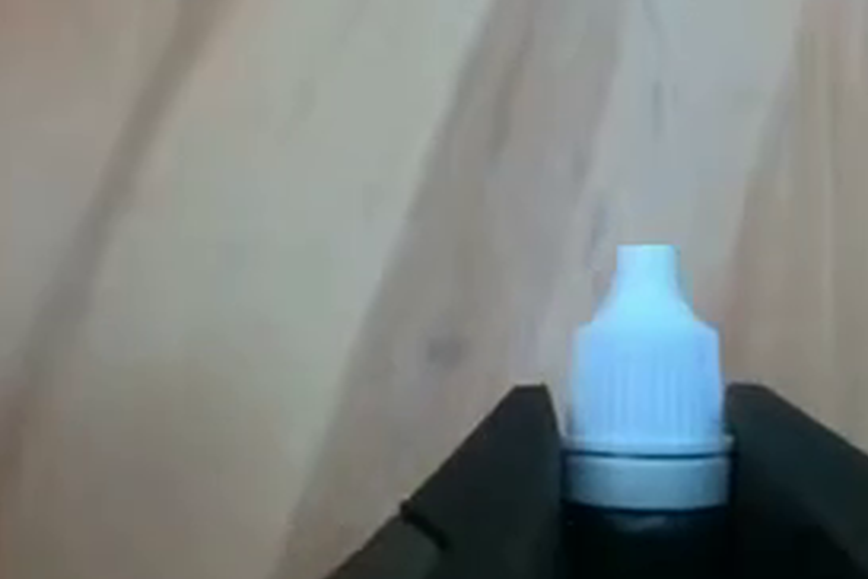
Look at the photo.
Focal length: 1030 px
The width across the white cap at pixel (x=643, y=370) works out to 0.5 in.
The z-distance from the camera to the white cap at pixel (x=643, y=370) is 3.7 in.
